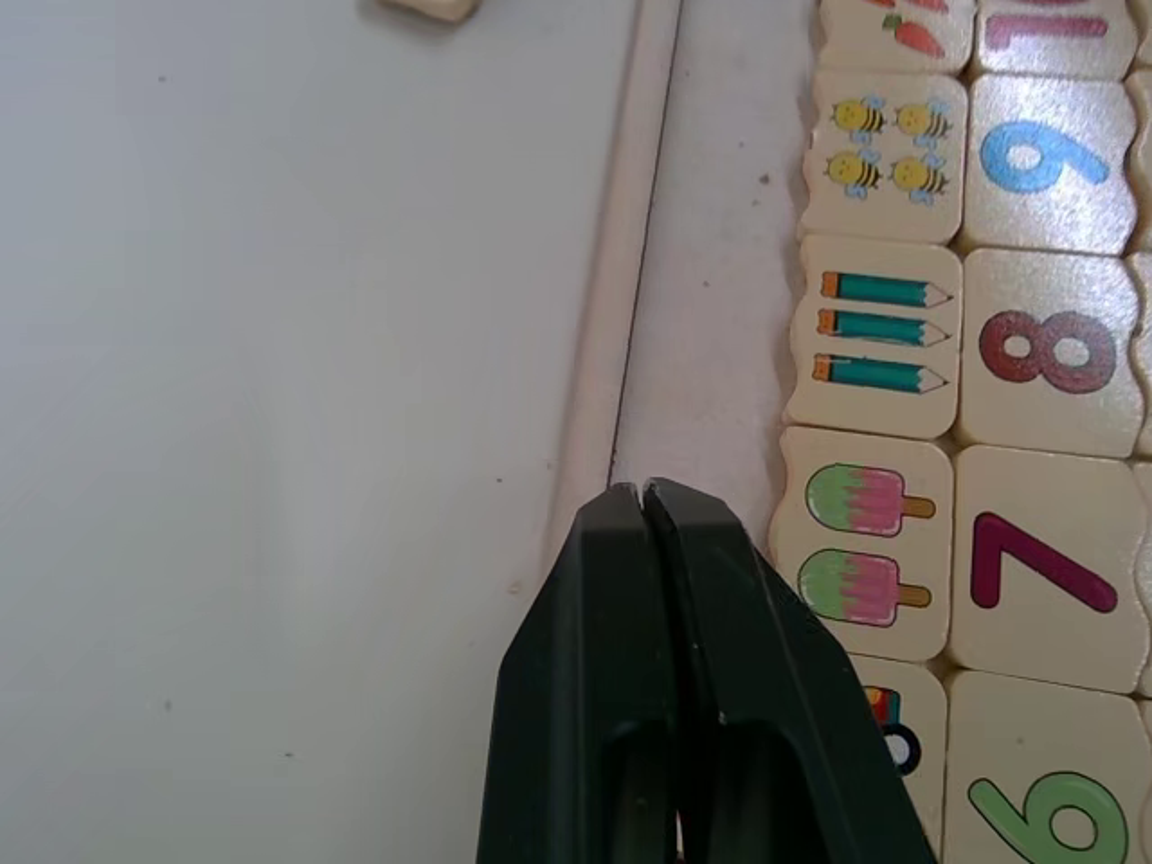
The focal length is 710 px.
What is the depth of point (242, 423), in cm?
13.4
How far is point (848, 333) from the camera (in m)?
0.122
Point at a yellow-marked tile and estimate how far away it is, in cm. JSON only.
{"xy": [861, 522], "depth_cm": 11.3}
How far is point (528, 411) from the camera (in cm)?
12.8
